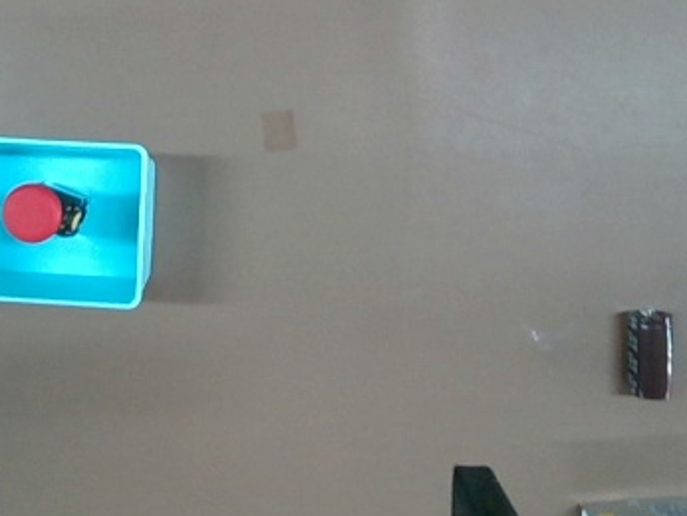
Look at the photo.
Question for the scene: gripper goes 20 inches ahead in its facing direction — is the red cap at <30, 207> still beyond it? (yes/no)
No
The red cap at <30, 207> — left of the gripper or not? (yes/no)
Yes
